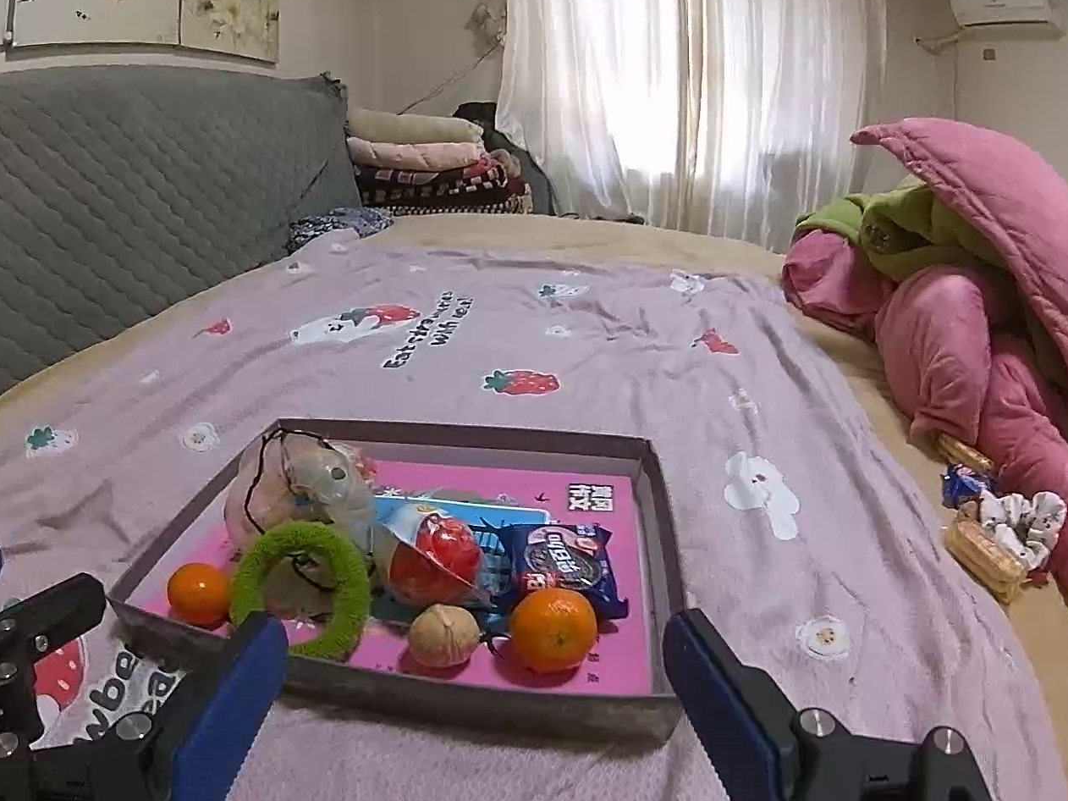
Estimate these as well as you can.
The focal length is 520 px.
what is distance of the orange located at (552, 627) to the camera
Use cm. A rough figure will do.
22 cm
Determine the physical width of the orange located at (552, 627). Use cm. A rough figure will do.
4 cm
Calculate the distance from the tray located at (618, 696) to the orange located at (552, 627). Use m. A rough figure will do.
0.04 m
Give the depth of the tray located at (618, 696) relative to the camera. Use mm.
186 mm
